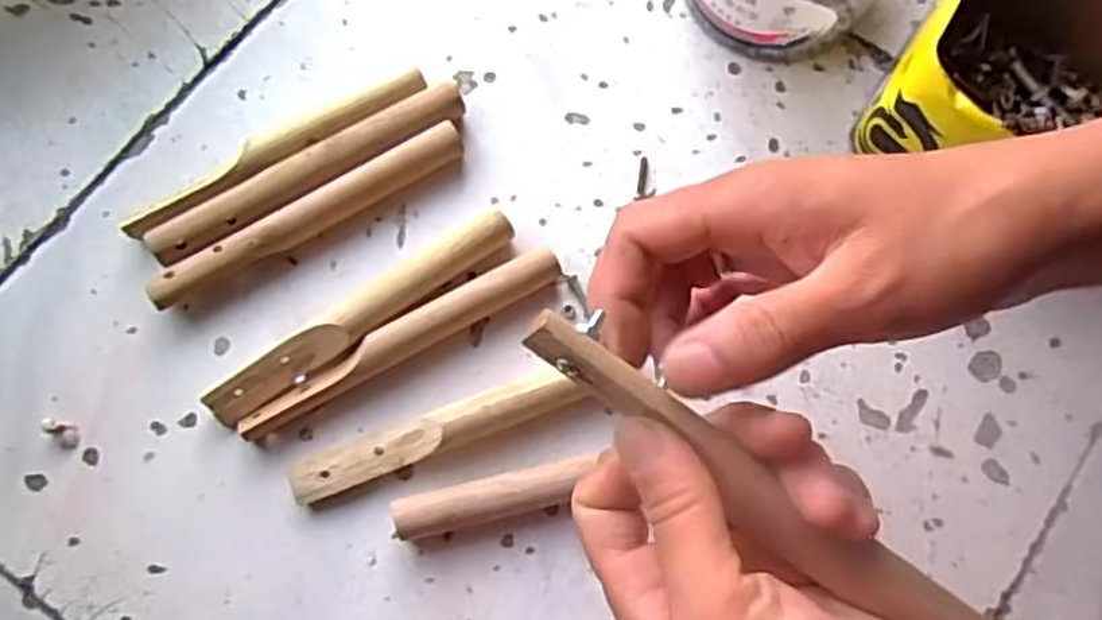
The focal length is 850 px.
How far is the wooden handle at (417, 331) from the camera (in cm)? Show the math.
Opposite edges: (235, 428), (557, 257)
True size ≈ 18.4 cm
Size in pixels = √((557 - 235)² + (428 - 257)²) = 365 px
Distance = focal length · true size / size in pixels = 850 · 18.4 / 365 = 42.8 cm
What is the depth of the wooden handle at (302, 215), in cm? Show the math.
Opposite edges: (151, 300), (460, 135)
True size ≈ 18.4 cm
Size in pixels = √((460 - 151)² + (300 - 135)²) = 350 px
Distance = focal length · true size / size in pixels = 850 · 18.4 / 350 = 44.7 cm
